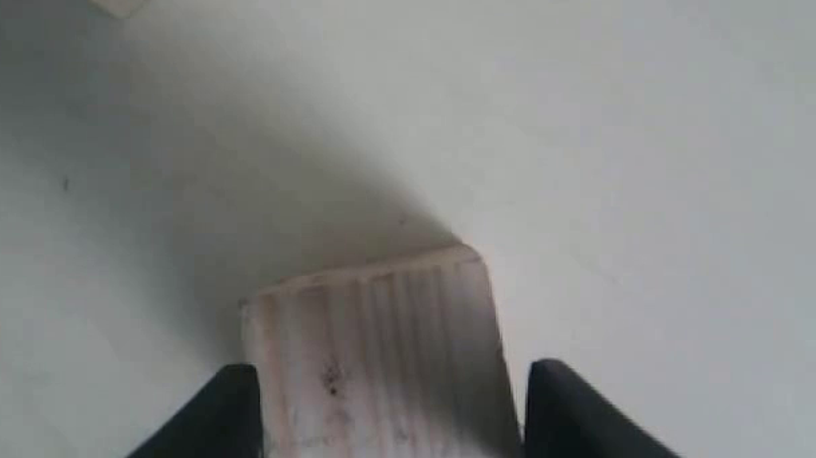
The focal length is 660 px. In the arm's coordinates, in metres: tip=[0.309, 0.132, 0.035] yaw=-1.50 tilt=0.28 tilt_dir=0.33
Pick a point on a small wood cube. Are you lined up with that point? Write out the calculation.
Small wood cube: at (379, 403)
Going straight down, the gripper lands at: (395, 401)
Error right in the picture ≈ -0.003 m
Error up in the picture ≈ -0.001 m
Picture right, in the arm's axes = (cos(yaw), sin(yaw)) = (cos(-1.50), sin(-1.50)) = (0.071, -0.997)
Picture up, in the arm's axes = (-sin(yaw), cos(yaw)) = (0.997, 0.071)
Move = error right × picture right + error up × picture up = -0.003 × (0.071, -0.997) + (-0.001) × (0.997, 0.071) = (-0.001, 0.003) m
New position = tip + move = (0.309, 0.132) + (-0.001, 0.003) = (0.308, 0.135) m
Distance to move = √((-0.001)² + 0.003²) = 0.003 m
Lined up (within 0.02 m)? 0.003 < 0.02, so yes
